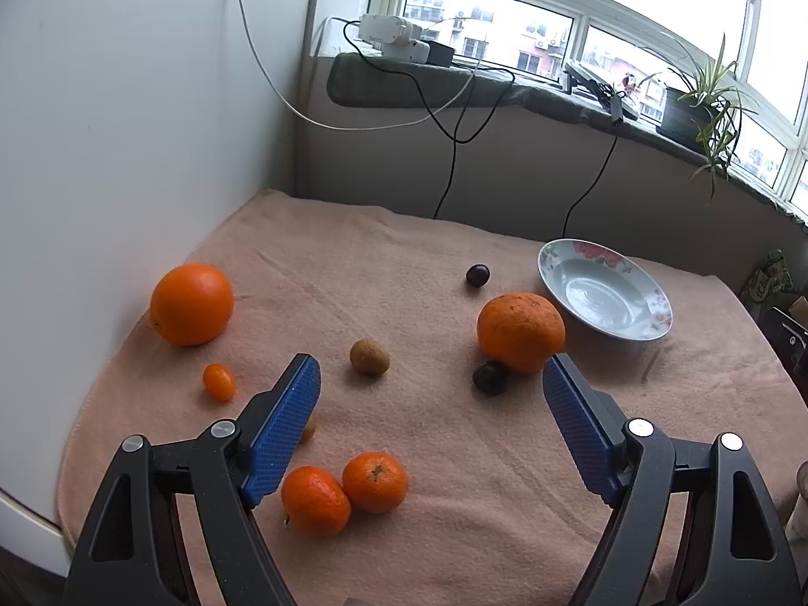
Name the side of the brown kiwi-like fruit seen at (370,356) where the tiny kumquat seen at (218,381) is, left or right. left
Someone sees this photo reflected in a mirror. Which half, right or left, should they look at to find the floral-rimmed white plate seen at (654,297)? left
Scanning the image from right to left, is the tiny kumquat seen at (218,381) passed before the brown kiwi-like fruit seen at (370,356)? no
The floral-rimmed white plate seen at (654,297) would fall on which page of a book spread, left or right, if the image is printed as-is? right
